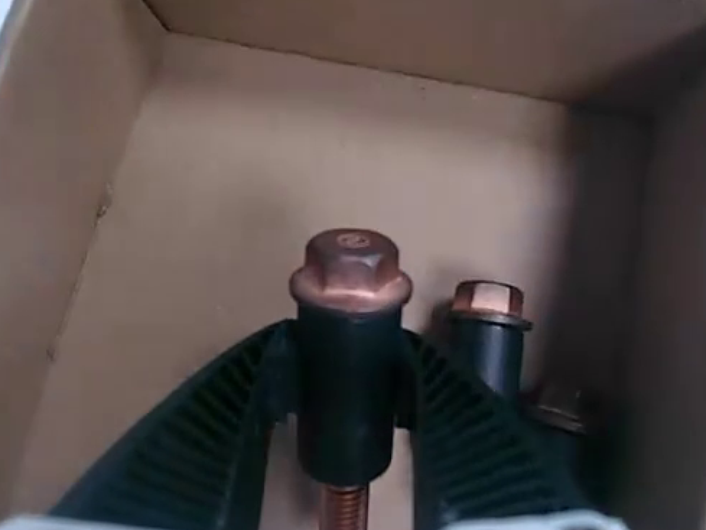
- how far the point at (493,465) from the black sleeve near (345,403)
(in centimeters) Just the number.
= 4
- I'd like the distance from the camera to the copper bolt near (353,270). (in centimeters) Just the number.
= 12
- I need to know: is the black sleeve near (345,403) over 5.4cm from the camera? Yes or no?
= yes
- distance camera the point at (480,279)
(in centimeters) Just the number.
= 18
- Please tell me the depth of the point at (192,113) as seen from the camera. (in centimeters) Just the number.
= 20
